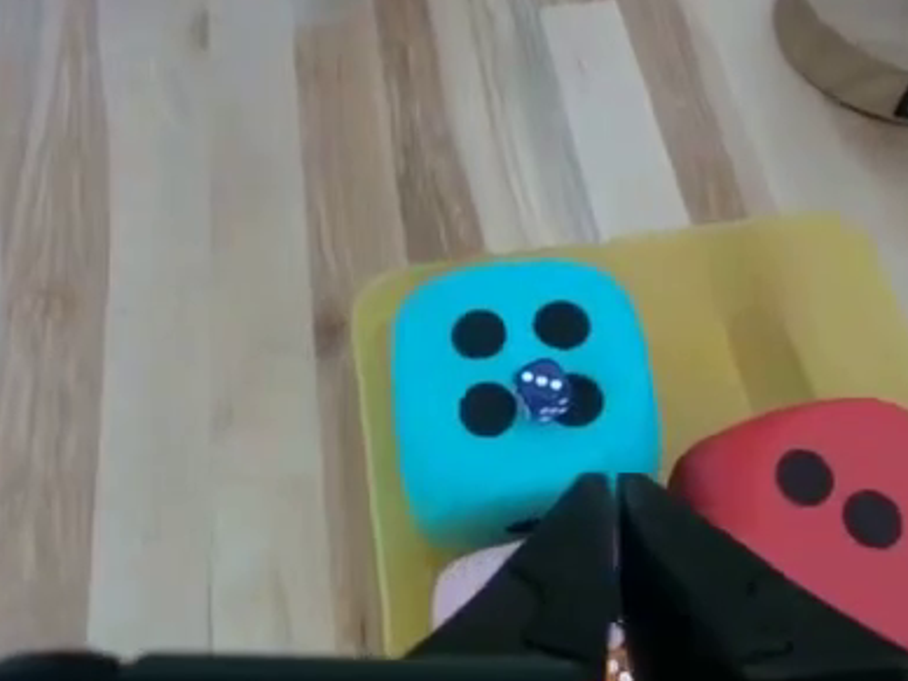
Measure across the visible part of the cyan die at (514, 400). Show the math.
Actual size ≈ 7.7 cm
Edge pixels: (395, 419), (649, 379)
Size in the image = √((649 − 395)² + (419 − 379)²) = 257 px
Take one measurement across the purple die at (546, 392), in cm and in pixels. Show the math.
Actual size ≈ 1.7 cm
Edge pixels: (532, 364), (559, 418)
Size in the image = √((559 − 532)² + (418 − 364)²) = 60 px
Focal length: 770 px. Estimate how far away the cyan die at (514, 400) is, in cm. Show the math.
Depth = focal length × actual size / size in the image = 770 × 7.7 / 257 = 23.1 cm
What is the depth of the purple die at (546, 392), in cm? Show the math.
Depth = focal length × actual size / size in the image = 770 × 1.7 / 60 = 21.8 cm
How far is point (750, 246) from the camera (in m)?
0.35
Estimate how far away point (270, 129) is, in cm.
37.5
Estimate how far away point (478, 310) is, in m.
0.24
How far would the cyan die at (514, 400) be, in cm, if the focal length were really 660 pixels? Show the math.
Depth = focal length × actual size / size in the image = 660 × 7.7 / 257 = 19.8 cm
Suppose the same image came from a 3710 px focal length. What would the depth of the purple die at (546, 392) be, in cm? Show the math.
Depth = focal length × actual size / size in the image = 3710 × 1.7 / 60 = 105.1 cm
